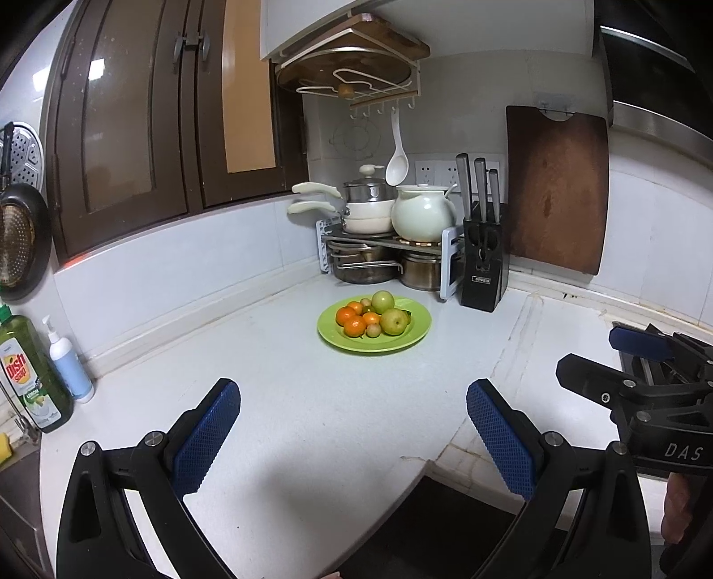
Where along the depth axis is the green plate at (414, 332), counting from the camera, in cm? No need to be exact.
49 cm.

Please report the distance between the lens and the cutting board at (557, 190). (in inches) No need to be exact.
20 in.

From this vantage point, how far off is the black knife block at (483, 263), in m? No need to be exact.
0.54 m.

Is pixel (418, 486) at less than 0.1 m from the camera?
No.

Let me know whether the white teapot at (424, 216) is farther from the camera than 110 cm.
No.

